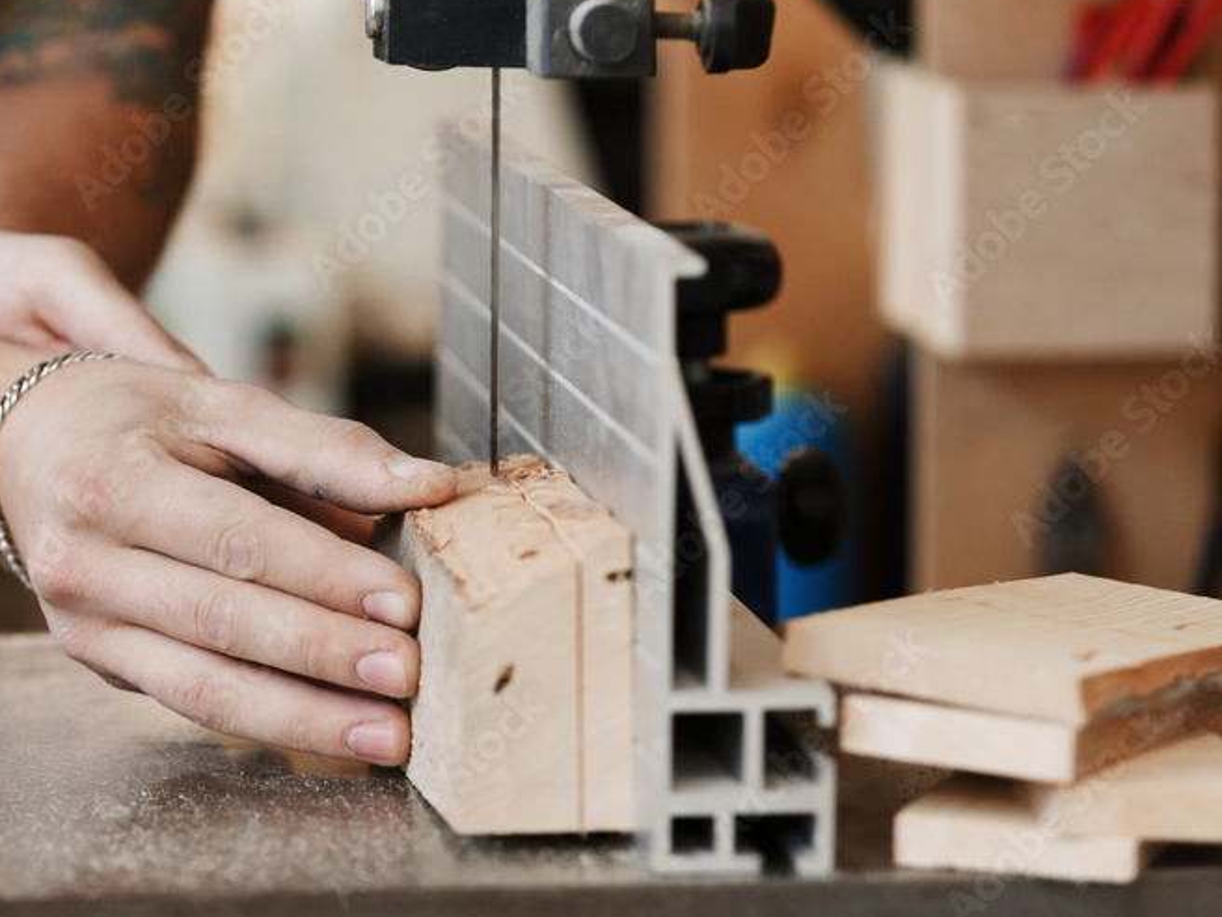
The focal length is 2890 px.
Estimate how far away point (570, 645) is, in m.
0.776
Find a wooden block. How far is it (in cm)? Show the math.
Pixel: (522, 653)
Edge pixels: (515, 459), (529, 832)
Apparent size = √((529 - 515)² + (832 - 459)²) = 373 px
True size ≈ 10.1 cm
Distance = focal length × true size / apparent size = 2890 × 10.1 / 373 = 78.3 cm
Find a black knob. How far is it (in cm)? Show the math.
Pixel: (721, 282)
Edge pixels: (693, 358), (744, 226)
Apparent size = √((744 - 693)² + (358 - 226)²) = 142 px
True size ≈ 4.8 cm
Distance = focal length × true size / apparent size = 2890 × 4.8 / 142 = 97.7 cm
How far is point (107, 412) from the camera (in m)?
0.873
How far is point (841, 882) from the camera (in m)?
0.757
